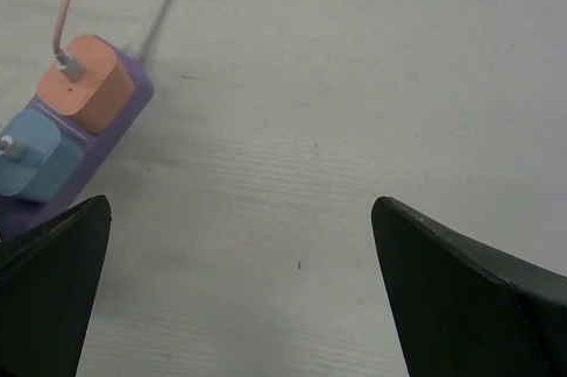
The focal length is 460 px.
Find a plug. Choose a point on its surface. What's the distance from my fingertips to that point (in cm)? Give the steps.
Where the fingertips would meet: at (240, 209), depth: about 14.9 cm
Plug: at (91, 100), depth: about 23.2 cm
Ahead = object depth - fingertip depth = 23.2 - 14.9 = 8.3 cm
Right of the fingertips: about -7.6 cm
Down from the fingertips: about -4.5 cm
Distance = sqrt(ahead^2 + right^2 + down^2) = sqrt(8.3^2 + (-7.6)^2 + (-4.5)^2) = 12.1 cm
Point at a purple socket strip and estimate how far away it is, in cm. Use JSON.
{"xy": [14, 215], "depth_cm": 25.1}
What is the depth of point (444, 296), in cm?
9.8
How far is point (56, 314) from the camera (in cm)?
10.9
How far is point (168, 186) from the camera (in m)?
0.292
